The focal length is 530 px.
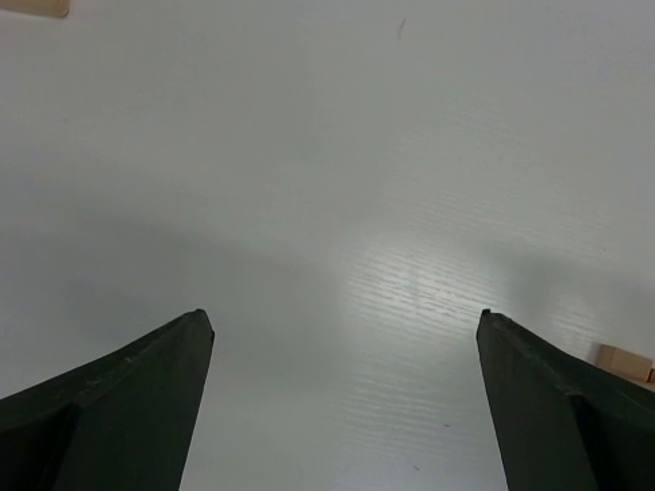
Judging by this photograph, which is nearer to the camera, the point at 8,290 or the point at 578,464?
the point at 578,464

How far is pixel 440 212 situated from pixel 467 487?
180 mm

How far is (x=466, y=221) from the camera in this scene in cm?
34.0

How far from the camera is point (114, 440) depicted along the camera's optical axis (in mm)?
95

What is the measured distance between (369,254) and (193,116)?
0.452 feet

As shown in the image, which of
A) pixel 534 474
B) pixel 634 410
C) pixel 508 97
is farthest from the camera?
pixel 508 97

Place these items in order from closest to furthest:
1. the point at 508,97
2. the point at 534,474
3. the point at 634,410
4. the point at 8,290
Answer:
the point at 634,410 < the point at 534,474 < the point at 8,290 < the point at 508,97

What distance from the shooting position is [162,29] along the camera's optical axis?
33.5 centimetres

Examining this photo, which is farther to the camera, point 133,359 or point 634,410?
point 133,359

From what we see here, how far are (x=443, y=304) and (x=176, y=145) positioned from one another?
194 millimetres

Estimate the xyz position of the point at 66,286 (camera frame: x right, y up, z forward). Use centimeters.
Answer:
(-15.4, -2.5, 32.4)

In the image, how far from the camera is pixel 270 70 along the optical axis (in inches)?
13.28

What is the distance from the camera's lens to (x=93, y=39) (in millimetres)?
332

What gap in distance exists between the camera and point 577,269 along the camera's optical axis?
1.127 feet

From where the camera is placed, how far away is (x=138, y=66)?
332mm

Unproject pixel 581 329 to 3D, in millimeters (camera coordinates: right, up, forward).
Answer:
(171, -57, 342)

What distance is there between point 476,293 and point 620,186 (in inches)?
4.97

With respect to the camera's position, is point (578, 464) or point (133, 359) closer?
point (578, 464)

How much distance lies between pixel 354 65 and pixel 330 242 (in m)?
0.11

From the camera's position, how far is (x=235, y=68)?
0.34m

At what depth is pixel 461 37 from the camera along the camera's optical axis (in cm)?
34.6

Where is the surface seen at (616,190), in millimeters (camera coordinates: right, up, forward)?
(197, 37, 348)

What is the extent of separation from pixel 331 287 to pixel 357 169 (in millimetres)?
77
